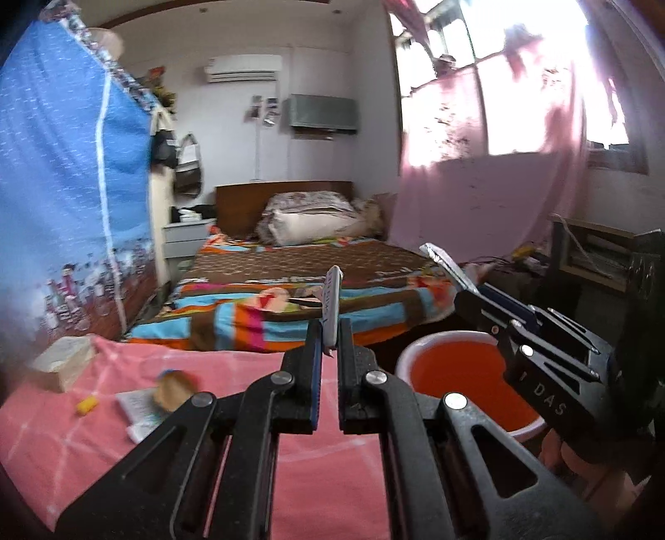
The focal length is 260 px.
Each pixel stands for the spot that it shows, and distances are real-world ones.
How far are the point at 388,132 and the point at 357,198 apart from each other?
841mm

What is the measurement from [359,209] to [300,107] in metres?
1.26

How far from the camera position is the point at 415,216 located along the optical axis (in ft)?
5.47

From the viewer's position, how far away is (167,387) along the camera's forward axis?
0.21 meters

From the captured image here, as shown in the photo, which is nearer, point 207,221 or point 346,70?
point 207,221

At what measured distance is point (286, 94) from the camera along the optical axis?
2265 millimetres

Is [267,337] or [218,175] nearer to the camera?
[267,337]

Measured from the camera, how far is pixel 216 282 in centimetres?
100.8

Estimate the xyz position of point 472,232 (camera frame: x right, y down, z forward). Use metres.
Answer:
(0.792, -0.178, 1.228)

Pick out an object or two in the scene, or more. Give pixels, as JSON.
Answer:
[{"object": "flat packet", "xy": [331, 308]}]

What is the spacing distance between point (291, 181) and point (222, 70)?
146.0 centimetres

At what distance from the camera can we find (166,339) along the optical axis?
50.4 centimetres

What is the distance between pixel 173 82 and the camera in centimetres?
186.3

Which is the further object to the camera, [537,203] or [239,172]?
[239,172]

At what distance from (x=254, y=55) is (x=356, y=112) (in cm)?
130.3

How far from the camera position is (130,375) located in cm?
24.9

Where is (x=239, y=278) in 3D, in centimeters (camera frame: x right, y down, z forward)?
(-39.9, 6.2, 111.0)

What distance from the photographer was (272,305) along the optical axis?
69.2 centimetres
